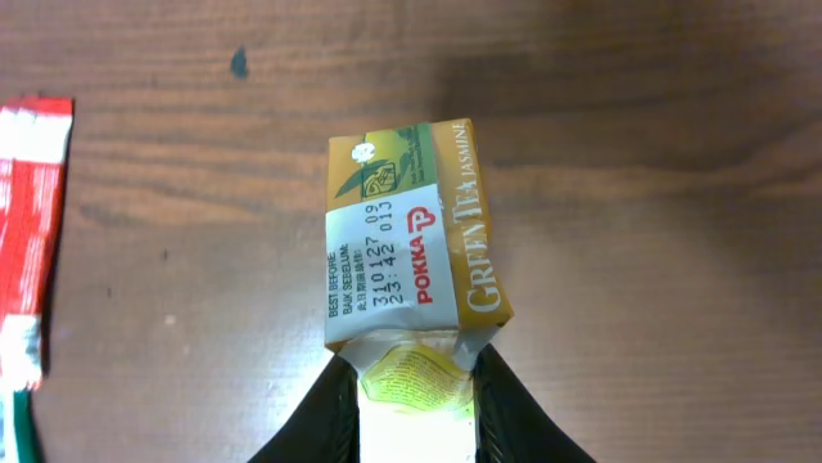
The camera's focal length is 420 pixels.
What forward distance along the gripper's axis separates the fingertips from the red crinkled plastic snack packet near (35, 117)? Answer in meters.
=> 0.153
Left or right of the claw is the red crinkled plastic snack packet?
=> left
